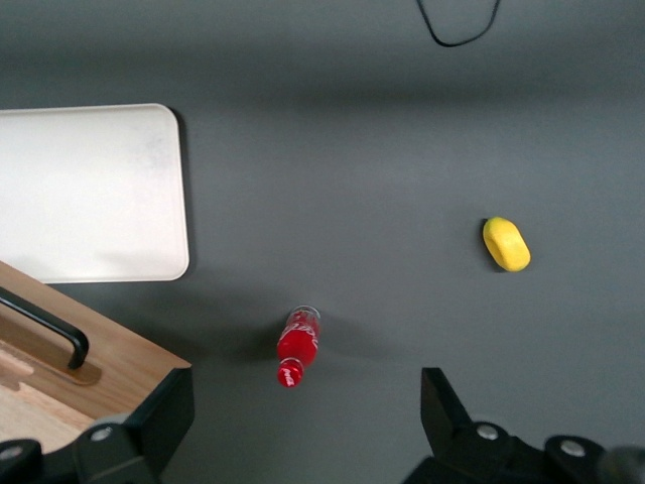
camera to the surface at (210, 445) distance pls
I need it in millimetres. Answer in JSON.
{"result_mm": 662}
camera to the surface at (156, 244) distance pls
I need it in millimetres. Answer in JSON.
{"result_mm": 616}
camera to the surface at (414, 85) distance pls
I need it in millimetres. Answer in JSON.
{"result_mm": 576}
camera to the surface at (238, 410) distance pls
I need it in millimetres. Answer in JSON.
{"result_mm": 651}
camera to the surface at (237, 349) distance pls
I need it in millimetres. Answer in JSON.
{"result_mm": 636}
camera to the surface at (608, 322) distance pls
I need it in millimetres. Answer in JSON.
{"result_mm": 618}
